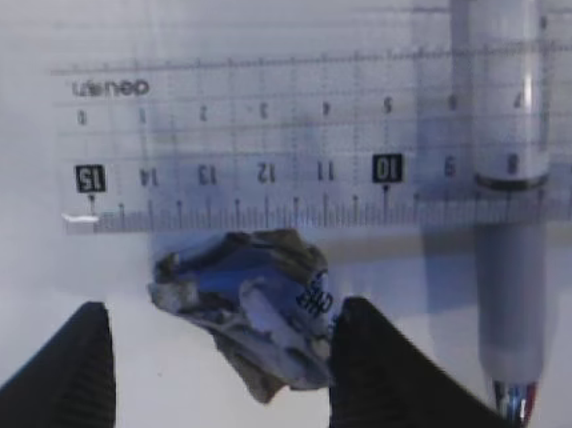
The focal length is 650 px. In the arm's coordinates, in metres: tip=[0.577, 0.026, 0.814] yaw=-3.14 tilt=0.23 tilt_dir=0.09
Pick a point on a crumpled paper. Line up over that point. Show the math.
Crumpled paper: at (248, 307)
Going straight down, the gripper lands at: (217, 318)
Offset right in the picture ≈ 0.006 m
Offset up in the picture ≈ 0.005 m
Picture right, in the arm's axes = (cos(yaw), sin(yaw)) = (cos(-3.14), sin(-3.14)) = (-1.000, -0.002)
Picture up, in the arm's axes = (-sin(yaw), cos(yaw)) = (0.002, -1.000)
Move = offset right · picture right + offset up · picture up = 0.006 · (-1.000, -0.002) + 0.005 · (0.002, -1.000) = (-0.006, -0.005) m
Target = tip + move = (0.577, 0.026) + (-0.006, -0.005) = (0.571, 0.021) m
Length of the move = √((-0.006)² + (-0.005)²) = 0.008 m
Lined up to begin with (within 0.02 m)? 0.008 < 0.02, so yes
